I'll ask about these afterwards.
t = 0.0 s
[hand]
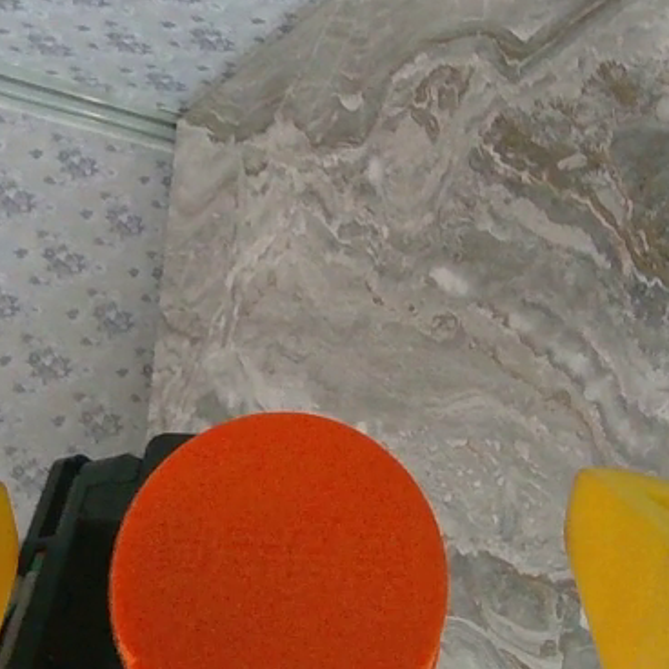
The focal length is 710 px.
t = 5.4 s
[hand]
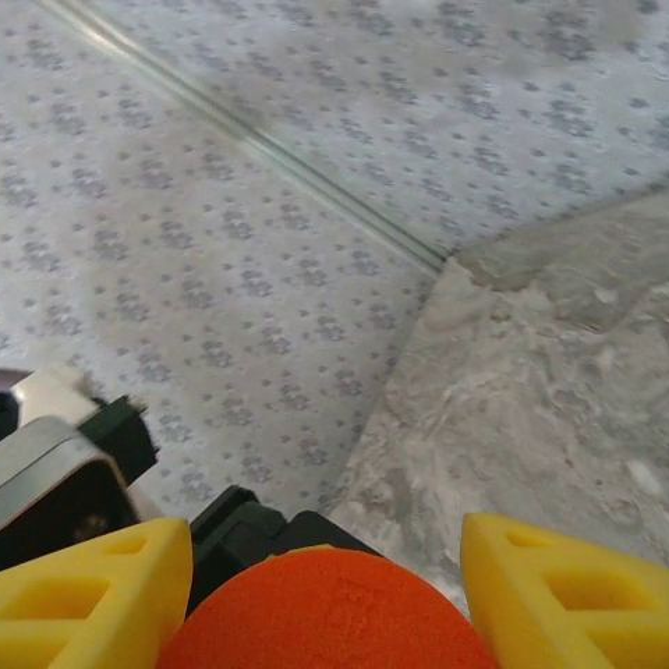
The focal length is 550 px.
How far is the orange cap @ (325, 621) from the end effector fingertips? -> approx. 2.0 cm
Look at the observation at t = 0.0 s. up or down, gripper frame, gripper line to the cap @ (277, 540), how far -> 1.1 cm down
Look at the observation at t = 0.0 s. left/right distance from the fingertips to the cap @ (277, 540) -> 0.2 cm left
